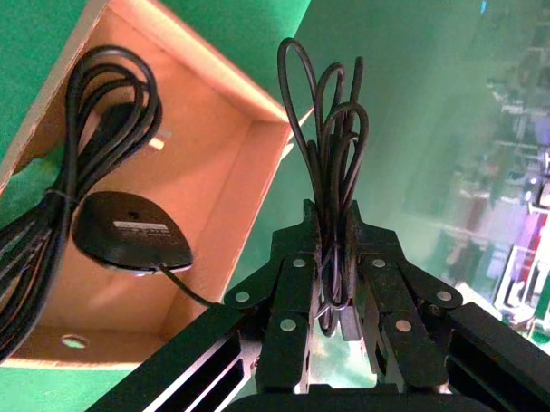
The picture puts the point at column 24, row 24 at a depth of 25.5 cm.
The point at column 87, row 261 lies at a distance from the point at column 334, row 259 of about 24.2 cm.
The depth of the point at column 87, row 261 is 31.5 cm.
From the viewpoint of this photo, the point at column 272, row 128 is 39.5 cm away.
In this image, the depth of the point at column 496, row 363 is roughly 7.9 cm.
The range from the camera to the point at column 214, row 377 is 8.8 cm.
